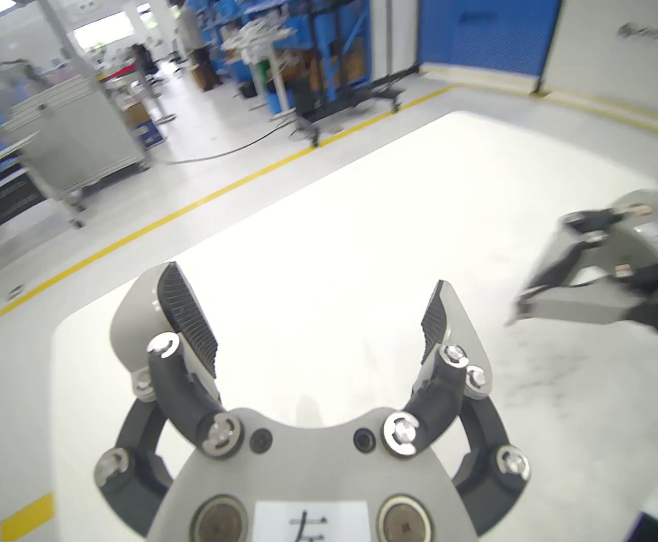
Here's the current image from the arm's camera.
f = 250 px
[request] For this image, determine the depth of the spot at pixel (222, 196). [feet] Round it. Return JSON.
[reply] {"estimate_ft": 6}
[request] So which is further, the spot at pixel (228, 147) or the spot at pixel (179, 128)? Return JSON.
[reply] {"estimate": "spot at pixel (179, 128)"}
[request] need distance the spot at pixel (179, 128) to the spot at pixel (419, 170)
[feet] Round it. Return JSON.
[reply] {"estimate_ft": 13}
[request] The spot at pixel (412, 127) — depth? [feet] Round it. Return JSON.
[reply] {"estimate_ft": 7}
